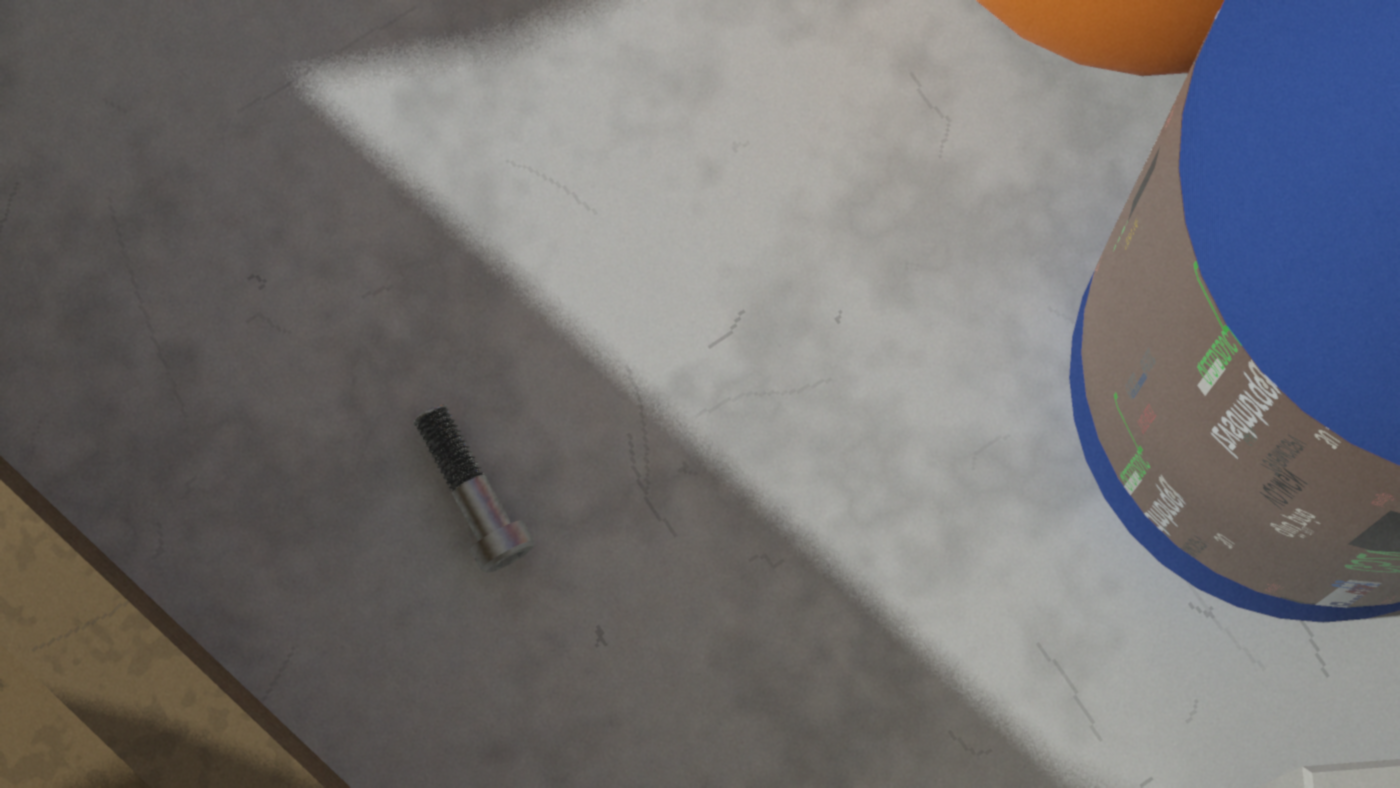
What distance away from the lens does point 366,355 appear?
401 mm

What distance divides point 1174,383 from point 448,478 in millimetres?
104

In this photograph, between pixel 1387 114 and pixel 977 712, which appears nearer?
pixel 1387 114

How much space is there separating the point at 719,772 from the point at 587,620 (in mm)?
26

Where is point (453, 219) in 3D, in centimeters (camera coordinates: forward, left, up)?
(40.4, 3.2, 2.3)

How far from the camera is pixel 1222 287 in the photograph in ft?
0.967

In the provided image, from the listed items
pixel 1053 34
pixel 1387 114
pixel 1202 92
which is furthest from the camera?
pixel 1053 34

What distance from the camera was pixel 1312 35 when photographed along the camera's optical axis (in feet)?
0.900

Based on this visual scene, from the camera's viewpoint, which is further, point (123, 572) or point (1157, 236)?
point (123, 572)

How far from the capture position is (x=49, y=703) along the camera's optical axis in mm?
389

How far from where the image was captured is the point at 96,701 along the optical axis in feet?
1.038

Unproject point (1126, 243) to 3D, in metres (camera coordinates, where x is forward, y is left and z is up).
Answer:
(0.344, -0.048, 0.017)

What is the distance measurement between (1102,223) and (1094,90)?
1.8 centimetres

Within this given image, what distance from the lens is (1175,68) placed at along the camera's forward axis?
14.93 inches

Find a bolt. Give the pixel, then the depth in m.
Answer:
(473, 493), 0.390 m

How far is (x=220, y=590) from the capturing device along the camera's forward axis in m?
0.394

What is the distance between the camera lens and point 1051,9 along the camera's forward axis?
1.218ft

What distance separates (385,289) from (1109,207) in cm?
9.6
